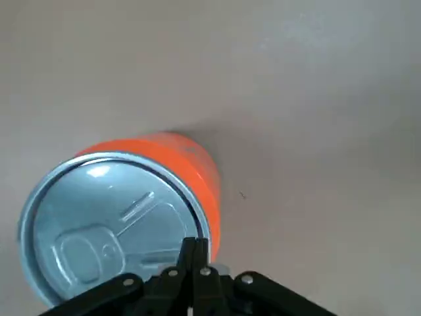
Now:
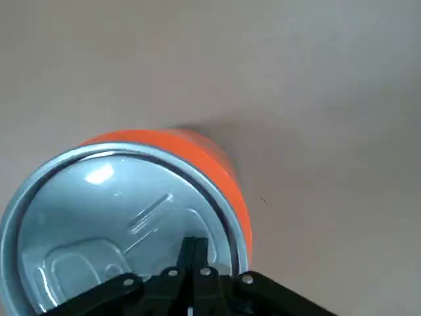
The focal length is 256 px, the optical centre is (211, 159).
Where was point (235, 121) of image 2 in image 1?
[217, 127]
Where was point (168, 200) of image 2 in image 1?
[150, 196]
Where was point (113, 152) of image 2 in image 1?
[109, 159]
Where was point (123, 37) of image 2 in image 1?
[119, 51]
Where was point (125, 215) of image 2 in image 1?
[118, 207]
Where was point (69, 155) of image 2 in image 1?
[73, 161]
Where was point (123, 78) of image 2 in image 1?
[119, 88]
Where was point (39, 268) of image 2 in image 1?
[51, 247]
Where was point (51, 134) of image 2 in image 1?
[54, 137]
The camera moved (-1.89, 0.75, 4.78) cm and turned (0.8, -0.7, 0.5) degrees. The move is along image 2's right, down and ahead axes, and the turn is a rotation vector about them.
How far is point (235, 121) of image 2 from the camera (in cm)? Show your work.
Match in image 1: (217, 127)
Lens distortion: small
Corrected for the turn = (217, 127) rotated by (-0.8, 0.7, -0.5) degrees = (220, 131)
Disparity in x = 220 - 235 = -15 px
Pixels from centre = 220 - 211 = 9 px
Depth = (focal length × move right - pixels from centre × move ahead) / disparity = (256 × (-1.89) - 9 × 4.78) / (-15) = (-483.84 - 43.02) / (-15) = -526.86 / (-15) = 35.1 cm
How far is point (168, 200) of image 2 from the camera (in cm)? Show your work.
Match in image 1: (150, 196)
Lens distortion: small
Corrected for the turn = (150, 196) rotated by (-0.8, 0.7, -0.5) degrees = (154, 200)
Disparity in x = 154 - 168 = -14 px
Pixels from centre = 154 - 211 = -57 px
Depth = (focal length × move right - pixels from centre × move ahead) / disparity = (256 × (-1.89) - (-57) × 4.78) / (-14) = (-483.84 - (-272.46)) / (-14) = -211.38 / (-14) = 15.1 cm
